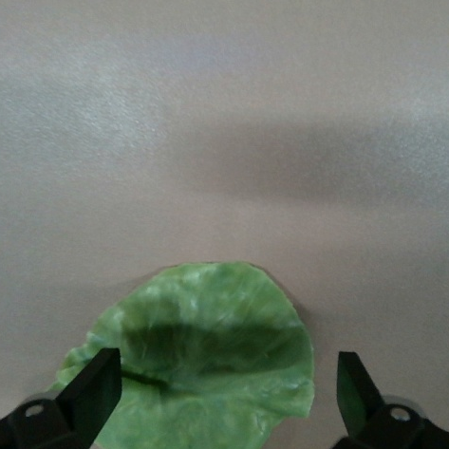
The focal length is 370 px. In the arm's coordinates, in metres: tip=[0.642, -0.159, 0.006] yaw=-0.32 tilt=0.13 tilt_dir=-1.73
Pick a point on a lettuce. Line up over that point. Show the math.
Lettuce: pixel (203, 358)
Where the gripper would land: (229, 367)
Error right in the picture ≈ -0.011 m
Error up in the picture ≈ 0.005 m
Picture right, in the arm's axes = (cos(yaw), sin(yaw)) = (cos(-0.32), sin(-0.32)) = (0.949, -0.315)
Picture up, in the arm's axes = (-sin(yaw), cos(yaw)) = (0.315, 0.949)
Move = error right · picture right + error up · picture up = -0.011 · (0.949, -0.315) + 0.005 · (0.315, 0.949) = (-0.009, 0.008) m
Target = tip + move = (0.642, -0.159) + (-0.009, 0.008) = (0.633, -0.151) m
Distance to move = √((-0.009)² + 0.008²) = 0.012 m
Lined up already (within 0.02 m)? 0.012 < 0.02, so yes
